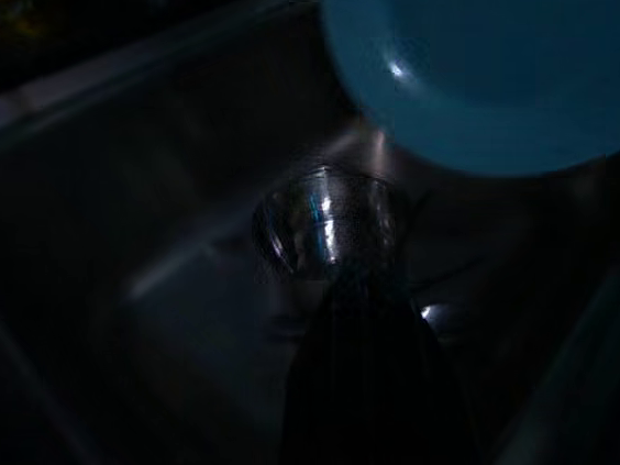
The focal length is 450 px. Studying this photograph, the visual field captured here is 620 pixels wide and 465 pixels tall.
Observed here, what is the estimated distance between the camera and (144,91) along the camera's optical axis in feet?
1.198

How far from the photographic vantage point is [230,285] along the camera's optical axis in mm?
414

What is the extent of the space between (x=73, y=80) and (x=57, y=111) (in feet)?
0.084

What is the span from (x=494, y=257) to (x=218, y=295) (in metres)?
0.276

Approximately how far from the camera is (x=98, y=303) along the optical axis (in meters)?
0.380

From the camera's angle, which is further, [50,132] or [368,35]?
[50,132]

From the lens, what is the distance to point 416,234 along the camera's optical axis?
470 mm

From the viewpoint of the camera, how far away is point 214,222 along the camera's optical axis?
0.445 metres

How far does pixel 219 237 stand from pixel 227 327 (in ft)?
0.306

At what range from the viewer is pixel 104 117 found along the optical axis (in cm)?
34.9

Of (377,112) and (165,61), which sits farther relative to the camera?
(165,61)

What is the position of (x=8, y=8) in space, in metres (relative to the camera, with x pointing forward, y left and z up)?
(0.343, 0.227, 0.169)

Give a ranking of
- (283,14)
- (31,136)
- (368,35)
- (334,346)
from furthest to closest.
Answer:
1. (283,14)
2. (31,136)
3. (368,35)
4. (334,346)

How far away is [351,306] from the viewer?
9.3cm

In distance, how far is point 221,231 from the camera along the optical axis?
44.7 cm

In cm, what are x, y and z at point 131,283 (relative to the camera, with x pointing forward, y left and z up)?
(40.2, 15.8, -4.4)

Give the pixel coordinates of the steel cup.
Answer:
(324, 224)

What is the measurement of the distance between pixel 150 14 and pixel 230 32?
0.224ft
